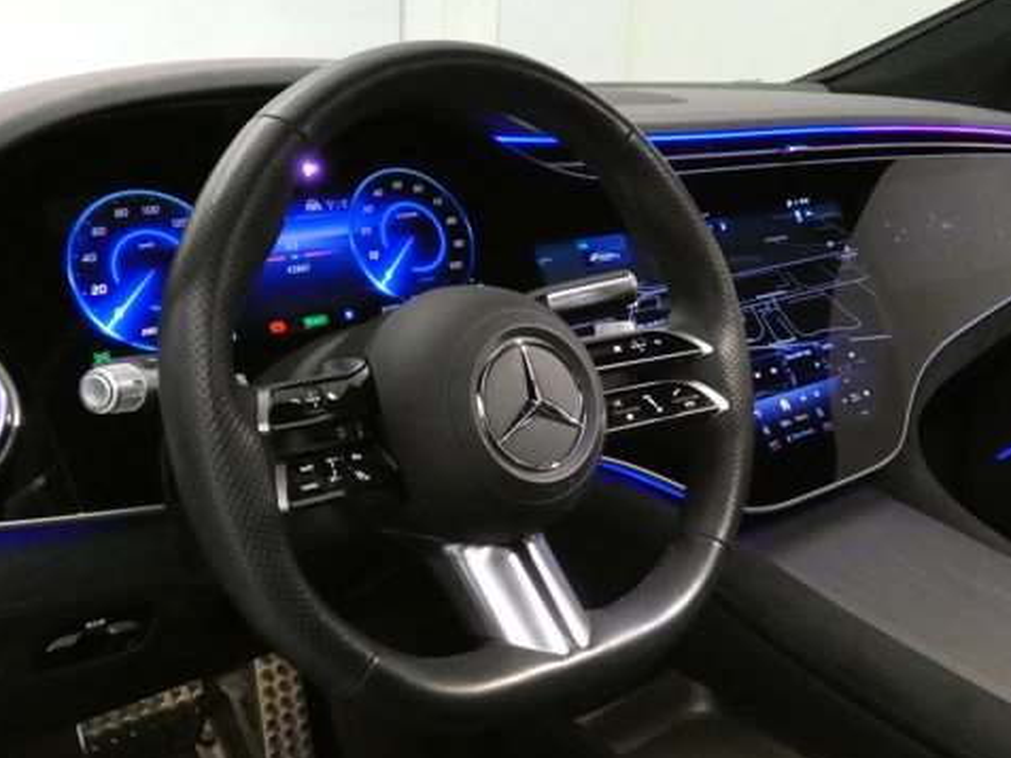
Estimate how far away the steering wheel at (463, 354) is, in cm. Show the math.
Opposite edges: (454, 41), (454, 727)
Real span: about 37.2 cm
Apparent span = 727 - 41 = 686 px
Focal length: about 1230 px
Distance from the camera = focal length * real span / apparent span = 1230 * 37.2 / 686 = 66.7 cm
